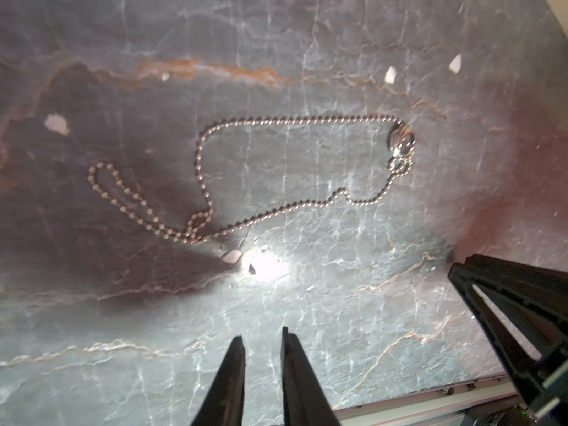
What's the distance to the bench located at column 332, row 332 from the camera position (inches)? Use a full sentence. Along the camera's viewing axis, the bench located at column 332, row 332 is 6.3 inches out.
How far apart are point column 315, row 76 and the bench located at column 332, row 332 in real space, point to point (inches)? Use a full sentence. From point column 315, row 76 to the bench located at column 332, row 332 it is 5.6 inches.
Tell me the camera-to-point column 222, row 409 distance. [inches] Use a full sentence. The estimated depth of point column 222, row 409 from the camera is 2.4 inches.
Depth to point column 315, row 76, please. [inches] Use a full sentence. In this image, the depth of point column 315, row 76 is roughly 4.2 inches.
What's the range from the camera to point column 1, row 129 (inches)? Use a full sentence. Measured from the camera, point column 1, row 129 is 2.6 inches away.
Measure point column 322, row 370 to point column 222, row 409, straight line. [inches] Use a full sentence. distance from point column 322, row 370 to point column 222, row 409 is roughly 5.0 inches
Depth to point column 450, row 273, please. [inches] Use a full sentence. From the lens, point column 450, row 273 is about 7.7 inches away.
